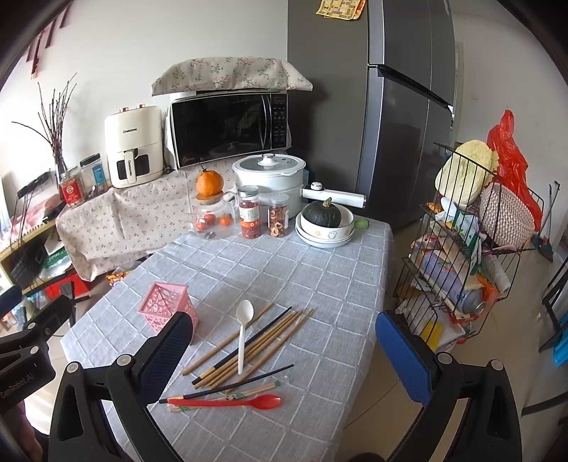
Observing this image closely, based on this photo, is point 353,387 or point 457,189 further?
point 457,189

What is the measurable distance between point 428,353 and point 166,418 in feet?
1.26

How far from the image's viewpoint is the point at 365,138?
69.4cm

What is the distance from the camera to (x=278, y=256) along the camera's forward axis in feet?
1.88

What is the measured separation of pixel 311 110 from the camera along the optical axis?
85.2 centimetres

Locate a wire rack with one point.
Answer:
(472,249)

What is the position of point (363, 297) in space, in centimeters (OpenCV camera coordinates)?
(17.5, 10.6, 46.0)

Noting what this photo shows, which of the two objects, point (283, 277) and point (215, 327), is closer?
point (215, 327)

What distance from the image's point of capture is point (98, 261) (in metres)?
0.64

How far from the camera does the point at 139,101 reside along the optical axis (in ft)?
2.10

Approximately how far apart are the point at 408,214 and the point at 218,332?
1.14 metres

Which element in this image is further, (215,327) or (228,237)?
(228,237)

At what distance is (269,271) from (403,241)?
0.89 metres

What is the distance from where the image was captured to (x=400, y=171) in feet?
2.72

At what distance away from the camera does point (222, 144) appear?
2.318 ft

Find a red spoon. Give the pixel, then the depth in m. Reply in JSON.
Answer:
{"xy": [227, 402], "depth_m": 0.274}

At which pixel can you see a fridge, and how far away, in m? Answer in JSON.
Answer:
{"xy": [401, 107], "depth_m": 0.620}

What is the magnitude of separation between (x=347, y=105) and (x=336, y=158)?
0.793 ft

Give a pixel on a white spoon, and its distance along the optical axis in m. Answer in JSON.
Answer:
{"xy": [243, 331], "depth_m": 0.376}

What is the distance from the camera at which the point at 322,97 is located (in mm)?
765

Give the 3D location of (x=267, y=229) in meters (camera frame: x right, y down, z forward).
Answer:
(-0.055, -0.063, 0.671)

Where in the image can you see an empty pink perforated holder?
(169,307)
